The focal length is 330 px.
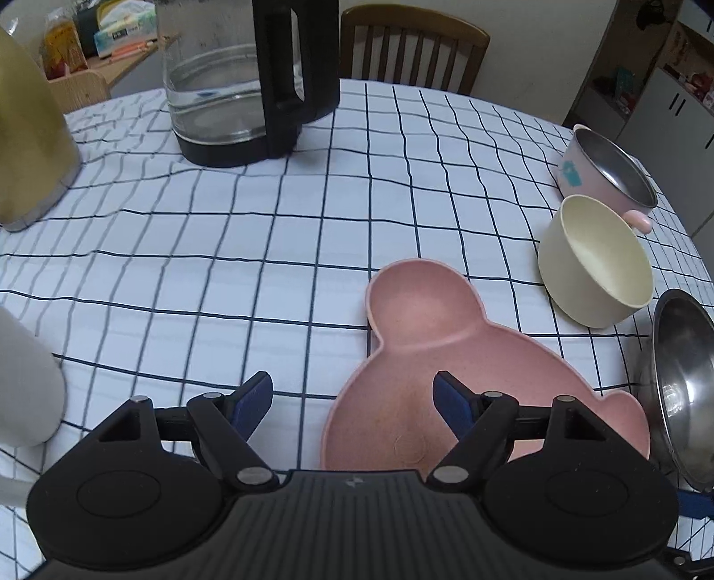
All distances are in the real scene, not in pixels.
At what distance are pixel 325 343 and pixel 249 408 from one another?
9.4cm

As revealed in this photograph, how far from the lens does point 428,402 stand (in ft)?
0.60

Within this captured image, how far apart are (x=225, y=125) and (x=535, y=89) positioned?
45.26 inches

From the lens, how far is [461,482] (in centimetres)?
5.7

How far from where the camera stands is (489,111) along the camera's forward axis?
391 millimetres

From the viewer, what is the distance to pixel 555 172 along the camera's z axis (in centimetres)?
33.7

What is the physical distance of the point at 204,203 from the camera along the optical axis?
25.3 cm

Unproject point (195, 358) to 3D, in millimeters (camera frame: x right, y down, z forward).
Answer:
(-100, 38, 191)

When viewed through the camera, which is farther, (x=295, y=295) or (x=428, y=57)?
(x=428, y=57)

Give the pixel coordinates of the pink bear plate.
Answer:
(446,366)

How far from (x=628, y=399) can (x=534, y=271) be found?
13.4 centimetres

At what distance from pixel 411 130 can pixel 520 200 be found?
0.14 metres

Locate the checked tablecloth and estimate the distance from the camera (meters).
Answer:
[223,277], 0.221 meters

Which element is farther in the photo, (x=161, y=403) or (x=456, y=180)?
(x=456, y=180)

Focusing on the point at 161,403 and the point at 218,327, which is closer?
the point at 161,403

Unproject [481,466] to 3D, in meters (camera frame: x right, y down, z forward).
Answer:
(0.028, 0.037, 0.063)

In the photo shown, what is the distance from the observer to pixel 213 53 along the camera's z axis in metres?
0.19

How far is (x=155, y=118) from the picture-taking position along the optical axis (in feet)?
1.05

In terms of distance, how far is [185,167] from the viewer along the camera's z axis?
27.3cm
